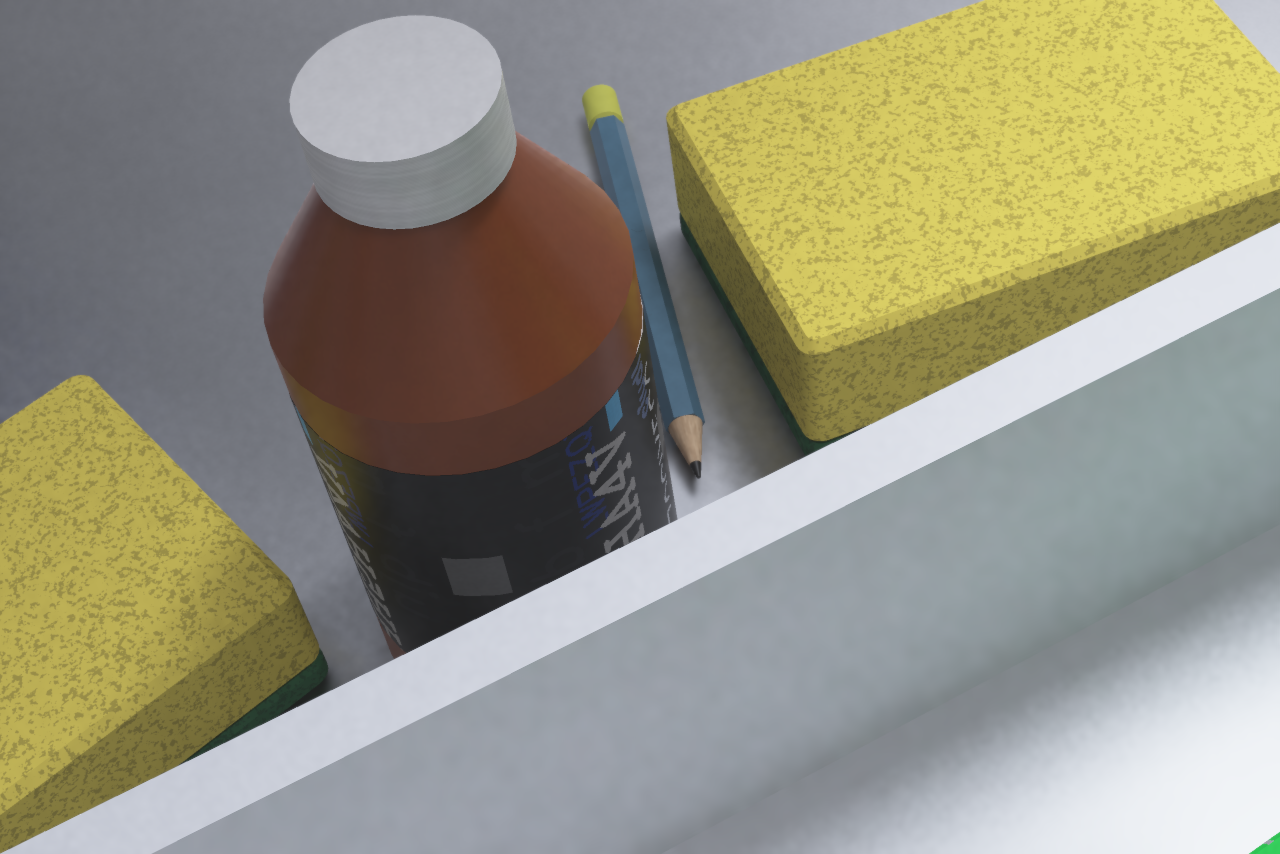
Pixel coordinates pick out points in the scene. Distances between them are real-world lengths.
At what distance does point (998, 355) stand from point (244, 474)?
0.152 m

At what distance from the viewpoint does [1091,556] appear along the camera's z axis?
0.338m

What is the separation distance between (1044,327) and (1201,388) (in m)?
0.067

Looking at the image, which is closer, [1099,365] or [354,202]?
[354,202]

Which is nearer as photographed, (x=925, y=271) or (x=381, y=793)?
(x=381, y=793)

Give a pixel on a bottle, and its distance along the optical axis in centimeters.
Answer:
(459, 334), 28.6 centimeters

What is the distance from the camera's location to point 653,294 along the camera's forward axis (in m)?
0.411

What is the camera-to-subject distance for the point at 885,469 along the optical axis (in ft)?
0.962

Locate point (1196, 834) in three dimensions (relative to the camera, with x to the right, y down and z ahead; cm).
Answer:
(9.2, 6.7, 32.9)

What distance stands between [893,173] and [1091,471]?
91mm

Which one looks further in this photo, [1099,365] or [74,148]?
[74,148]

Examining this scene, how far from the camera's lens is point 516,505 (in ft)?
1.010

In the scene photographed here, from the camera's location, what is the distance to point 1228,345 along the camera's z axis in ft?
1.021

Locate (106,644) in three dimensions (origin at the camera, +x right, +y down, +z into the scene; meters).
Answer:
(-0.092, 0.038, 0.344)

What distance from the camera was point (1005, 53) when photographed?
40.3cm

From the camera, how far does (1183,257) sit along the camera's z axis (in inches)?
14.96

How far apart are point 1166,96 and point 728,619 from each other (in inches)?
6.32

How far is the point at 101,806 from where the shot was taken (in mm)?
273
